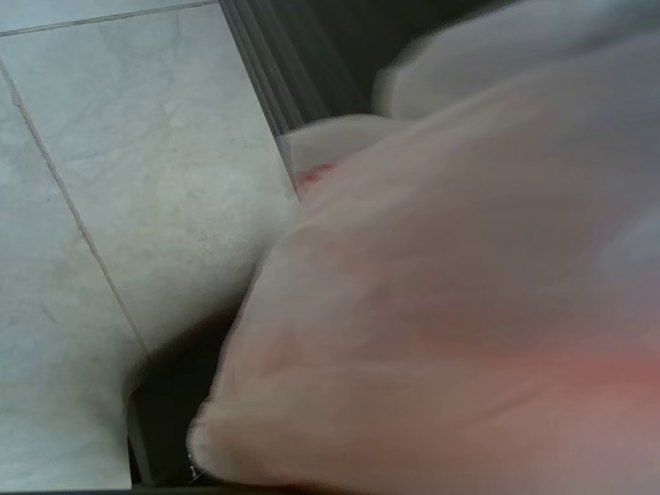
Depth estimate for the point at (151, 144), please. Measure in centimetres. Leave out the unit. 36.7
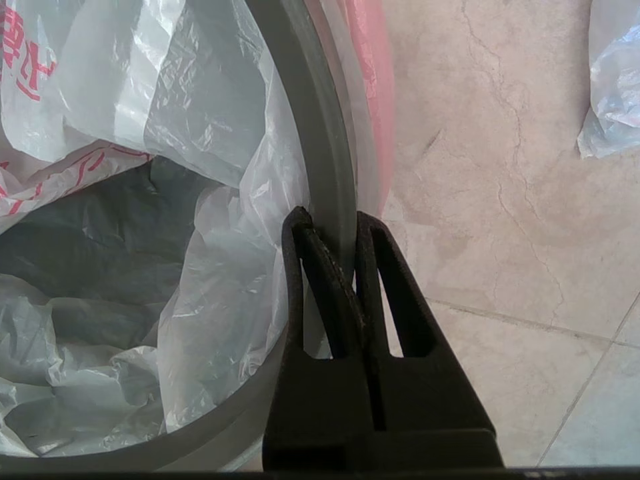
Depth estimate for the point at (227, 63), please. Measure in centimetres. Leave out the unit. 12.0
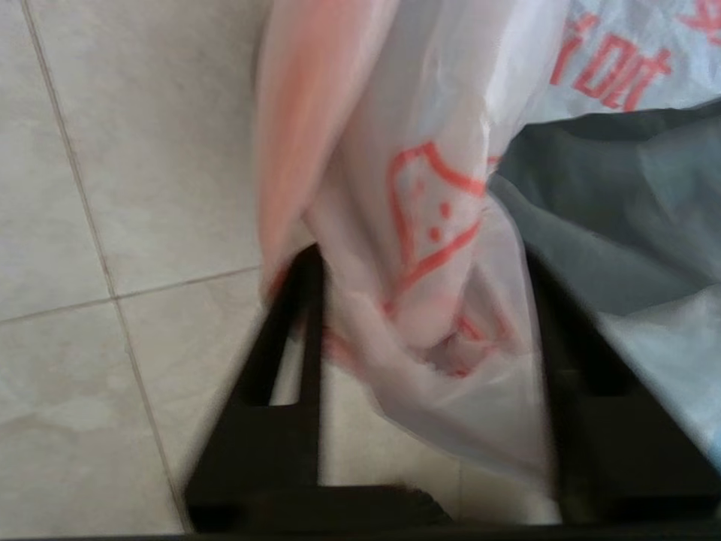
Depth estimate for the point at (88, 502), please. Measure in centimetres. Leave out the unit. 40.9
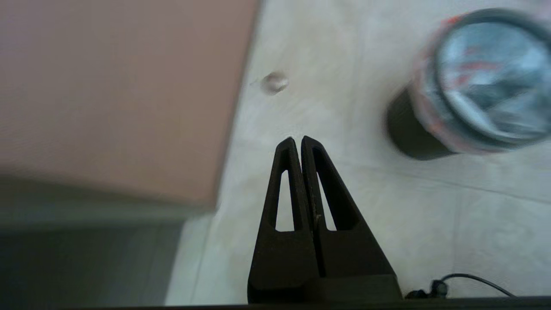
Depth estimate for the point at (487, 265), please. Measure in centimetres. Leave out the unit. 69.2
